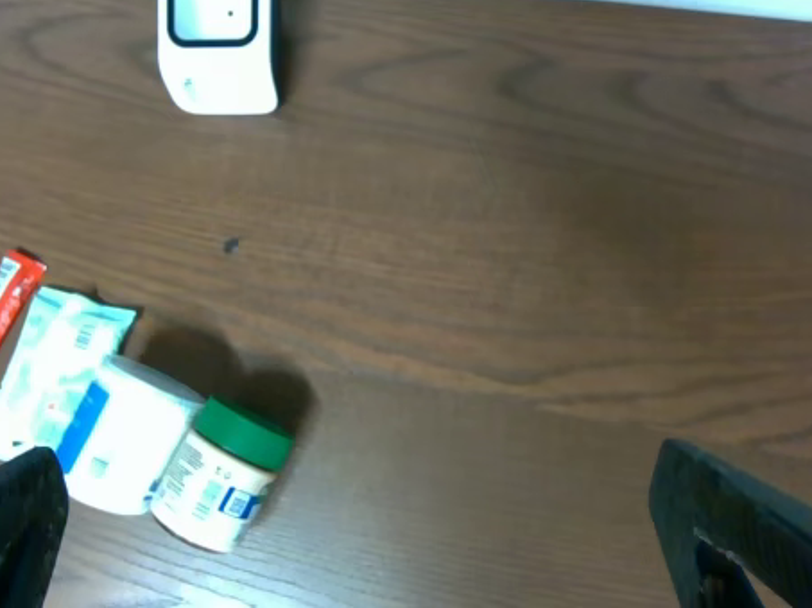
Hey, how wide's the jar seen at column 219, row 483? A rough figure will do. Spell it out.
=> Seven centimetres.
